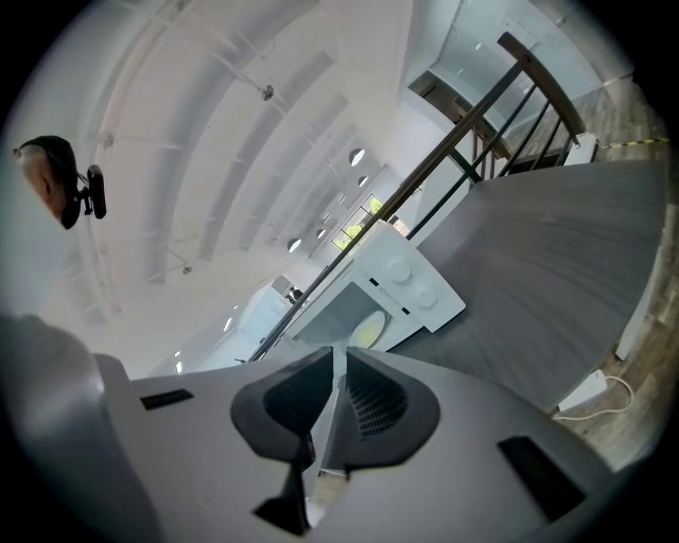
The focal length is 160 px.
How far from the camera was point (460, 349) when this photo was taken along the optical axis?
0.839 feet

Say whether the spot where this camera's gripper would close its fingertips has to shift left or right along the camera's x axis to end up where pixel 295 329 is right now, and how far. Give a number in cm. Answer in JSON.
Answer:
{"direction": "left", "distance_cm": 11.9}

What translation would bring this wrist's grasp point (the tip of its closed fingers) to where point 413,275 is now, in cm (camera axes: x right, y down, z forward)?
(15.3, -4.7, 18.9)

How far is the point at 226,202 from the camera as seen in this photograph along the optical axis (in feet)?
10.616

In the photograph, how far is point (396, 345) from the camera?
1.413 ft

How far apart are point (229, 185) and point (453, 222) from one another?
4.146m

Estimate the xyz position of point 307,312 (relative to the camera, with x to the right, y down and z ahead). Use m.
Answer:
(-0.082, 0.109, 0.423)

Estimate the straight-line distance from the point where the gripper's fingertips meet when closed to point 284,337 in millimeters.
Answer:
430

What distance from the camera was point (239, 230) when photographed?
432.4cm

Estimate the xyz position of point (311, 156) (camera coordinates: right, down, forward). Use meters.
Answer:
(-0.794, -3.499, 4.231)

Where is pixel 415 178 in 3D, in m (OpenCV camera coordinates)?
(0.446, -0.538, 0.800)

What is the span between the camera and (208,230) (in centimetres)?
331.5

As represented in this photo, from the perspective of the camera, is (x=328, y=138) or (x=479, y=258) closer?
(x=479, y=258)

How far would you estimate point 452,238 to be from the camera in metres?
0.570

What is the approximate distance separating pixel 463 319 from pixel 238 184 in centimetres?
442.9

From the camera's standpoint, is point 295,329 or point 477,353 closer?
point 477,353

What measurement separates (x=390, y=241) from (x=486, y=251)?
32.7 centimetres

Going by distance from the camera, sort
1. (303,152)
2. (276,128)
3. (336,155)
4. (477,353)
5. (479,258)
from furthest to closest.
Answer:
(336,155) → (303,152) → (276,128) → (479,258) → (477,353)

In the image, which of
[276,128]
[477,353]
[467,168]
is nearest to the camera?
[477,353]

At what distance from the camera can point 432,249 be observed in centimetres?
65.4

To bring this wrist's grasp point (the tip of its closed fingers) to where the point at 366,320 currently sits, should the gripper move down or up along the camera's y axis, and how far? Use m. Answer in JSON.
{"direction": "down", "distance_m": 0.117}

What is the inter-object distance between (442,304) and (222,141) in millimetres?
3739

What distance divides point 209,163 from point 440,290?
148.94 inches

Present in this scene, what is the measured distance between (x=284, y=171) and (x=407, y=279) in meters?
4.929

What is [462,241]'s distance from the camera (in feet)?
1.632

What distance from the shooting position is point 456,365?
240 millimetres

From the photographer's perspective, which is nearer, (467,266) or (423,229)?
(467,266)
